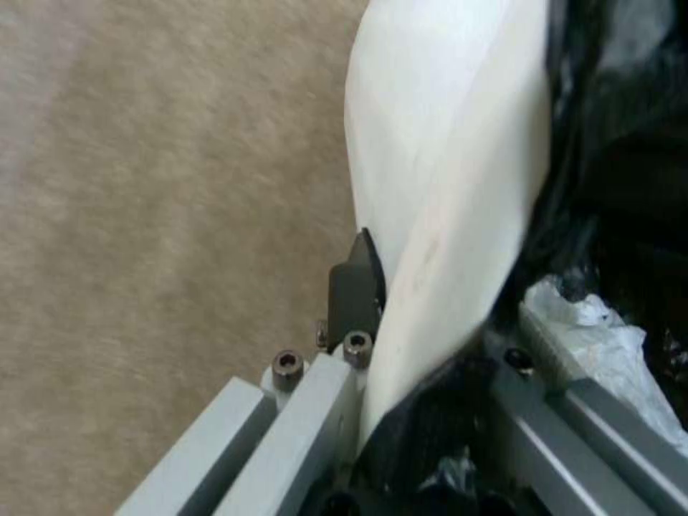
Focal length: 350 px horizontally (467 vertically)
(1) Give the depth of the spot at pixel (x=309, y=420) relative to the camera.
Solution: 8.0 centimetres
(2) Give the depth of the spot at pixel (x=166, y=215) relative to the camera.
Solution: 30.2 centimetres
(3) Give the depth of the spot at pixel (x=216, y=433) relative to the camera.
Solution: 7.8 centimetres
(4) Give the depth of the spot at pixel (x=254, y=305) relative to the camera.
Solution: 29.8 centimetres
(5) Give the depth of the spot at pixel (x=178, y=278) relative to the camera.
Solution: 29.2 centimetres
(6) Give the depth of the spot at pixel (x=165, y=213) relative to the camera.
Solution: 30.2 centimetres
